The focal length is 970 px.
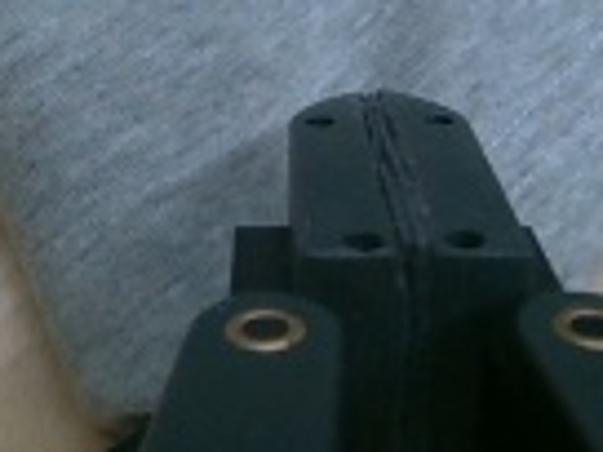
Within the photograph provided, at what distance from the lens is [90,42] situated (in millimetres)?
107

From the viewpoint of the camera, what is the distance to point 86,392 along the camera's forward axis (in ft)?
0.324

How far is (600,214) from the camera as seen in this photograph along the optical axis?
0.119 metres

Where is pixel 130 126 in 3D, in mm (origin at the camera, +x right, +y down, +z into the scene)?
(-19, -11, 104)

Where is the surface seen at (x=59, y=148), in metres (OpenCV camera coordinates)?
(-0.026, -0.008, 0.101)

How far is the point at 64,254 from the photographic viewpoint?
0.098 meters

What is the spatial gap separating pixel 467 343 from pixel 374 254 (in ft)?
0.034

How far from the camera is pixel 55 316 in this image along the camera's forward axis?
0.330 feet

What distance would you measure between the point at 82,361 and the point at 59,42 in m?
0.035

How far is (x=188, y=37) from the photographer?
110mm

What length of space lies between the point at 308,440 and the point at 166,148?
49 millimetres

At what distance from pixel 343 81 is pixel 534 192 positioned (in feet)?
0.086

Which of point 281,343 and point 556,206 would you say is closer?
point 281,343

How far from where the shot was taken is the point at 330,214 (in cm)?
8.3

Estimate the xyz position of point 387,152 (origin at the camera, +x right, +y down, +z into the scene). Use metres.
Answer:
(0.008, -0.007, 0.092)

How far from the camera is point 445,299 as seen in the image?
0.079m

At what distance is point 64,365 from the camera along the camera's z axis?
10.1 cm

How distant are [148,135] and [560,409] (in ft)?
0.181

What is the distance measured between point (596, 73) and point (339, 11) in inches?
1.38
